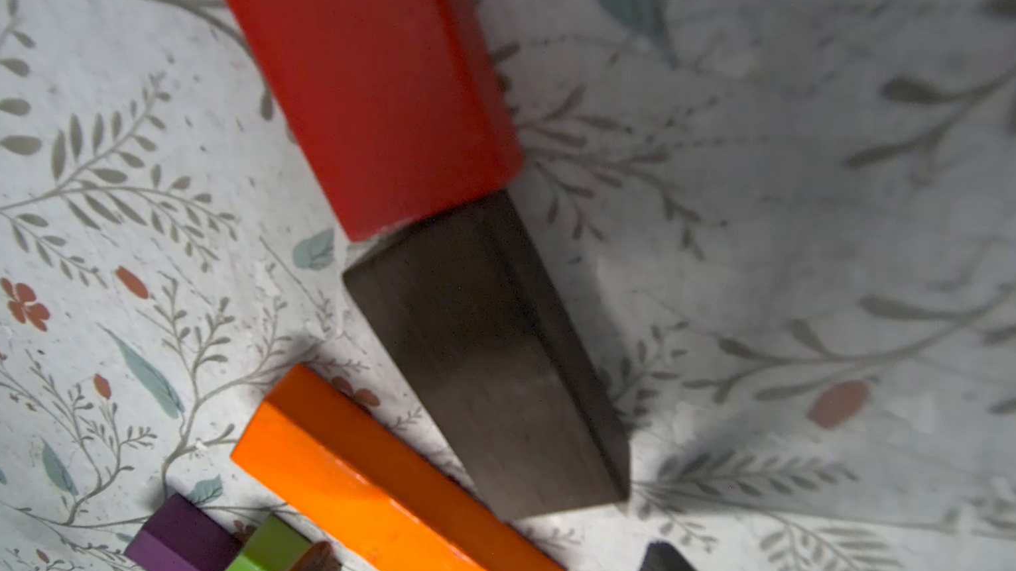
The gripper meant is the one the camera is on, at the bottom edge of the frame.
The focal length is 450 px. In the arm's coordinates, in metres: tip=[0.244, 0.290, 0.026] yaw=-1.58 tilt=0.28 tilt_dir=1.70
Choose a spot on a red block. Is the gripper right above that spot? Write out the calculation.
Red block: pixel (349, 0)
Going straight down, the gripper lands at: (521, 491)
Gap right in the image ≈ -0.021 m
Gap up in the image ≈ 0.096 m
Image right, in the arm's axes = (cos(yaw), sin(yaw)) = (cos(-1.58), sin(-1.58)) = (-0.009, -1.000)
Image up, in the arm's axes = (-sin(yaw), cos(yaw)) = (1.000, -0.009)
Move = gap right × image right + gap up × image up = -0.021 × (-0.009, -1.000) + 0.096 × (1.000, -0.009) = (0.096, 0.020) m
Goal = tip + move = (0.244, 0.290) + (0.096, 0.020) = (0.340, 0.310) m
Distance to move = √(0.096² + 0.020²) = 0.098 m
Lined up (within 0.02 m)? 0.098 ≥ 0.02, so no
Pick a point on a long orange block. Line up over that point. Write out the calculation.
Long orange block: pixel (314, 448)
Going straight down, the gripper lands at: (521, 491)
Gap right in the image ≈ -0.046 m
Gap up in the image ≈ 0.016 m
Image right, in the arm's axes = (cos(yaw), sin(yaw)) = (cos(-1.58), sin(-1.58)) = (-0.009, -1.000)
Image up, in the arm's axes = (-sin(yaw), cos(yaw)) = (1.000, -0.009)
Move = gap right × image right + gap up × image up = -0.046 × (-0.009, -1.000) + 0.016 × (1.000, -0.009) = (0.016, 0.046) m
Goal = tip + move = (0.244, 0.290) + (0.016, 0.046) = (0.260, 0.336) m
Distance to move = √(0.016² + 0.046²) = 0.049 m
Lined up already (within 0.02 m)? 0.049 ≥ 0.02, so no
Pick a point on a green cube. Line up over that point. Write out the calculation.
Green cube: pixel (274, 547)
Going straight down, the gripper lands at: (521, 491)
Gap right in the image ≈ -0.078 m
Gap up in the image ≈ -0.040 m
Image right, in the arm's axes = (cos(yaw), sin(yaw)) = (cos(-1.58), sin(-1.58)) = (-0.009, -1.000)
Image up, in the arm's axes = (-sin(yaw), cos(yaw)) = (1.000, -0.009)
Move = gap right × image right + gap up × image up = -0.078 × (-0.009, -1.000) + (-0.040) × (1.000, -0.009) = (-0.039, 0.078) m
Goal = tip + move = (0.244, 0.290) + (-0.039, 0.078) = (0.205, 0.368) m
Distance to move = √((-0.039)² + 0.078²) = 0.087 m
Lined up already (within 0.02 m)? 0.087 ≥ 0.02, so no
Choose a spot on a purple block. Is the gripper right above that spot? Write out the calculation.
Purple block: pixel (181, 547)
Going straight down, the gripper lands at: (521, 491)
Gap right in the image ≈ -0.114 m
Gap up in the image ≈ -0.048 m
Image right, in the arm's axes = (cos(yaw), sin(yaw)) = (cos(-1.58), sin(-1.58)) = (-0.009, -1.000)
Image up, in the arm's axes = (-sin(yaw), cos(yaw)) = (1.000, -0.009)
Move = gap right × image right + gap up × image up = -0.114 × (-0.009, -1.000) + (-0.048) × (1.000, -0.009) = (-0.047, 0.114) m
Goal = tip + move = (0.244, 0.290) + (-0.047, 0.114) = (0.197, 0.404) m
Distance to move = √((-0.047)² + 0.114²) = 0.123 m
Lined up (within 0.02 m)? 0.123 ≥ 0.02, so no
